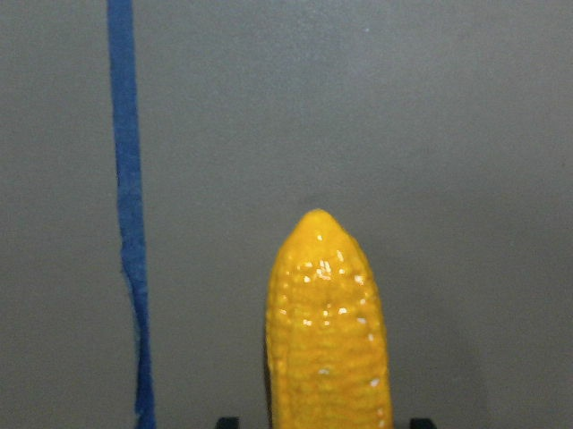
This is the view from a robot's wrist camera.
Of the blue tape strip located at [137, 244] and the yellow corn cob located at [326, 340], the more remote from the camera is the blue tape strip.
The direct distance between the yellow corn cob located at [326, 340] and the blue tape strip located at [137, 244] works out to 8 centimetres.
